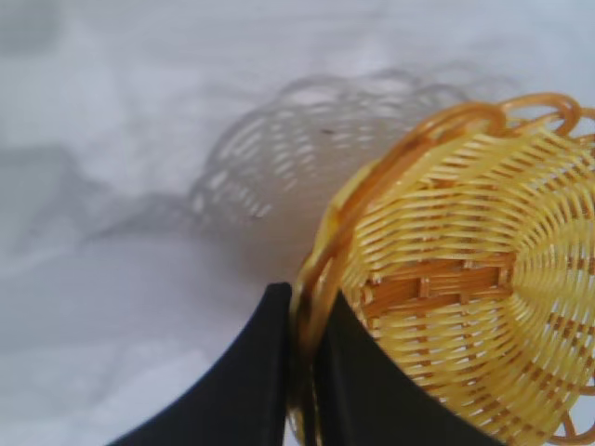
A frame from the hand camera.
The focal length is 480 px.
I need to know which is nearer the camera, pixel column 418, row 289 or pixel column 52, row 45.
Pixel column 52, row 45
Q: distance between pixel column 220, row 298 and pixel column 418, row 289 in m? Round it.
0.07m
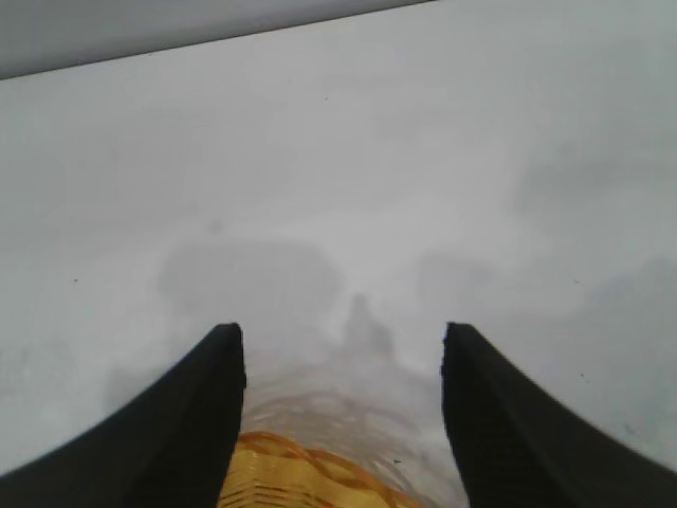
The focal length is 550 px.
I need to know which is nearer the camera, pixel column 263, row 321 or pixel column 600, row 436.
Pixel column 600, row 436
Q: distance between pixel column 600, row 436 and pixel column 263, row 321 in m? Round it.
0.20m
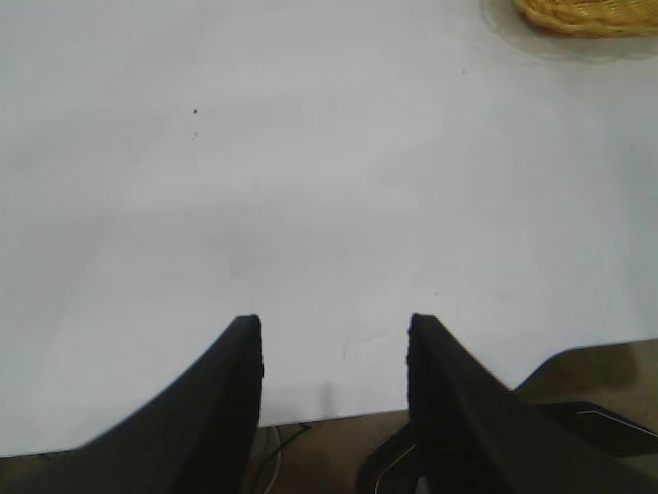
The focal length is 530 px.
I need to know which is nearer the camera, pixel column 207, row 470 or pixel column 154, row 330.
Pixel column 207, row 470
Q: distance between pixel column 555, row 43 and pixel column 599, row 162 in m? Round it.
0.10m
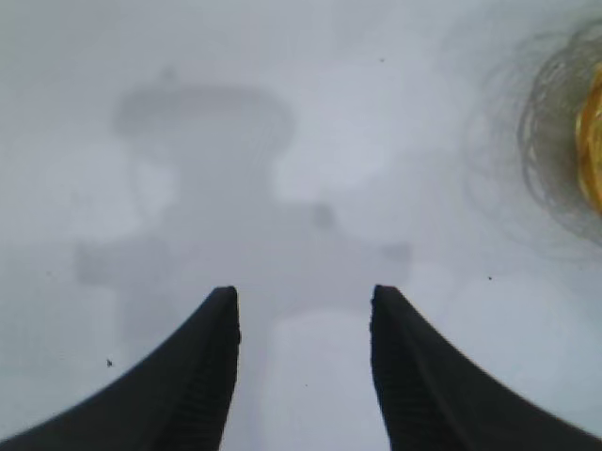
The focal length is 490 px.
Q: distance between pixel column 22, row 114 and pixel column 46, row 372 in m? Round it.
0.13m
